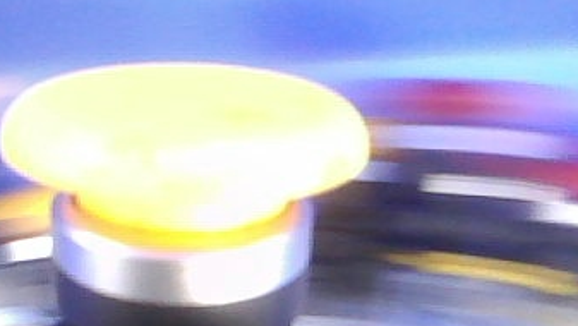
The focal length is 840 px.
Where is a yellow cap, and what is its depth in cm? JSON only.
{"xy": [163, 148], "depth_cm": 8.9}
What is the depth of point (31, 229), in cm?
22.5
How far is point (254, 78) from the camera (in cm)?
11.3
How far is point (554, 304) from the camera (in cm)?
23.5
